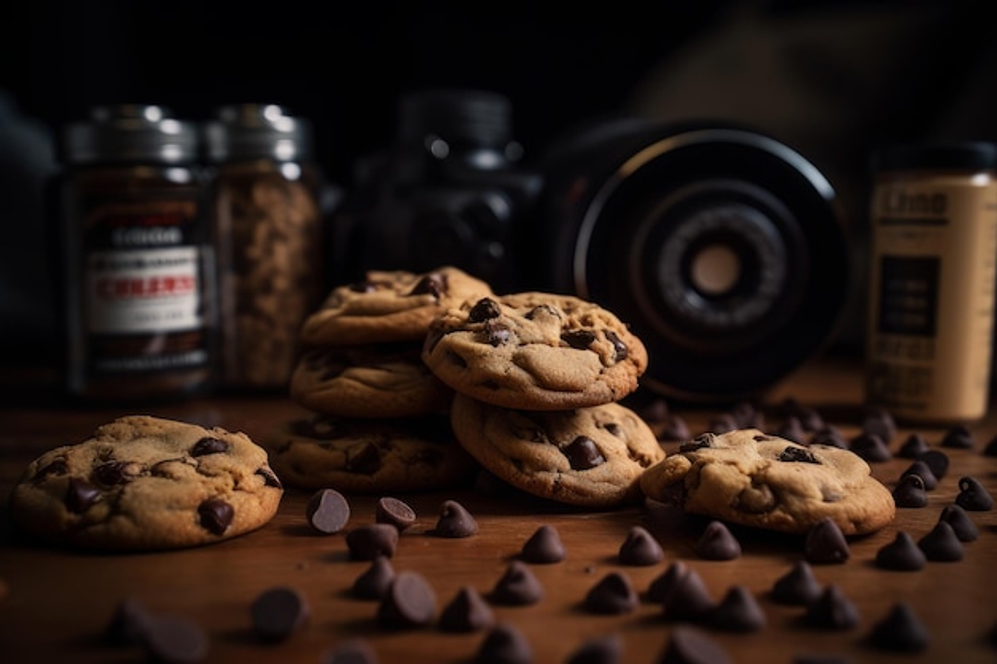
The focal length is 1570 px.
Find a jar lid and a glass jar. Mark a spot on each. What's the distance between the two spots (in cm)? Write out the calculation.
Jar lid: pixel (131, 136), depth ≈ 54.5 cm
Glass jar: pixel (136, 255), depth ≈ 55.2 cm
Gap across the image ≈ 4.1 cm
Depth gap = 55.2 − 54.5 = 0.7 cm
Straight-line distance = √(gap across the image² + depth gap²) = √(4.1² + 0.7²) = 4.2 cm
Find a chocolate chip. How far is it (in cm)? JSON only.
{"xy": [900, 631], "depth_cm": 36.3}
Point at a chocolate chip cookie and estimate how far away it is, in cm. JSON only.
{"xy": [147, 486], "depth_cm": 41.5}
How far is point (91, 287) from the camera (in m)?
0.553
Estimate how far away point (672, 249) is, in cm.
56.3
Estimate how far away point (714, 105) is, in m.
0.752
